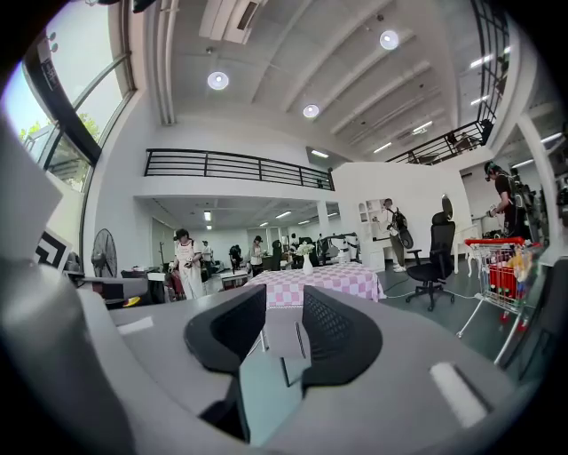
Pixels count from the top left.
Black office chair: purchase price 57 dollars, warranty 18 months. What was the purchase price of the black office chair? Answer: The black office chair cost 57 dollars.
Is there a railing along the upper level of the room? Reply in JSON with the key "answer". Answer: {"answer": "yes"}
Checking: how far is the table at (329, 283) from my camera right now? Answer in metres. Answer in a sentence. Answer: The table at (329, 283) has a depth from the camera of 1.00 meters.
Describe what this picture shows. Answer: A wide fisheye view from a gripper shows a bright, high-ceilinged room with a balcony, several people, a table with a checkered cloth, a black office chair and a shopping cart.
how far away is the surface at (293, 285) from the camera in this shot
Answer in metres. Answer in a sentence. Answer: Measured from the camera, the surface at (293, 285) is 1.05 meters away.
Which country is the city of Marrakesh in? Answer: Marrakesh is in Morocco.
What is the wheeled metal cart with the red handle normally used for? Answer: It is normally used for carrying goods while shopping in a store.
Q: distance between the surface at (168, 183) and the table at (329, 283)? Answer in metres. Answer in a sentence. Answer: The estimated distance from the table at (329, 283) to the surface at (168, 183) is 3.60 meters.
